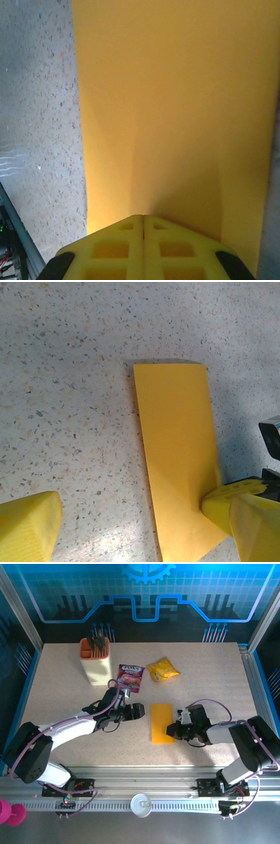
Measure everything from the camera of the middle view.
Q: I'm trying to figure out if point (54, 487) or the narrow orange-yellow strip at (177, 445) is closer to the camera. Which?
A: Point (54, 487)
Q: What depth would a depth sensor at the camera report for point (210, 495)?
A: 9.3 in
Q: Less than 4 in between the lens and point (126, 417)? (yes/no)
A: No
Q: What's the distance to point (187, 362) from the camera position?
A: 9.7 in
Q: What's the as-the-crow-flies distance from point (126, 417) to the narrow orange-yellow strip at (177, 445)?
A: 2.4 in
Q: depth of point (75, 309)
A: 7.1 in
Q: distance from point (210, 495) to point (90, 413)?
A: 5.9 in
